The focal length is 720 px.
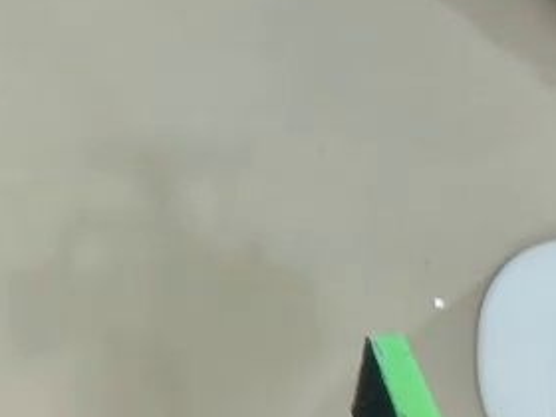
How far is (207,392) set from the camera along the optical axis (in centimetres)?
38.8

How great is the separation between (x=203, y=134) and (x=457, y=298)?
0.173 meters

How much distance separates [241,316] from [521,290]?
0.503 feet

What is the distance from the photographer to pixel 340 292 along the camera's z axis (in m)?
0.400

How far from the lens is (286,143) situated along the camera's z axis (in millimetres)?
398

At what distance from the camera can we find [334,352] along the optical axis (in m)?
0.399

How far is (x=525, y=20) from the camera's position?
423 mm

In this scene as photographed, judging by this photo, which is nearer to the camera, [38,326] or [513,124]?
[38,326]

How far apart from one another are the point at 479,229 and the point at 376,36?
0.126 meters

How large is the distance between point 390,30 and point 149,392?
24.5 cm

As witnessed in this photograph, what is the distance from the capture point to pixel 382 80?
1.336 ft

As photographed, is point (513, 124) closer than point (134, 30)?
No

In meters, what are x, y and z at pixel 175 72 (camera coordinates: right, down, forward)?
(-0.056, -0.075, 0.390)

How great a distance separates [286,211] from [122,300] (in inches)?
4.02

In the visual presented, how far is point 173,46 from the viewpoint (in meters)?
0.391

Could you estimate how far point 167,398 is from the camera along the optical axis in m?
0.385

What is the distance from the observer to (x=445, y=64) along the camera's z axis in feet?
1.357

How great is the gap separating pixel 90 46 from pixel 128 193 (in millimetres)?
85

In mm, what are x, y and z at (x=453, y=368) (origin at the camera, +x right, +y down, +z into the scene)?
(103, 93, 409)

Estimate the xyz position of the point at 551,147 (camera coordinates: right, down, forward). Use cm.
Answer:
(16.8, -3.6, 42.2)
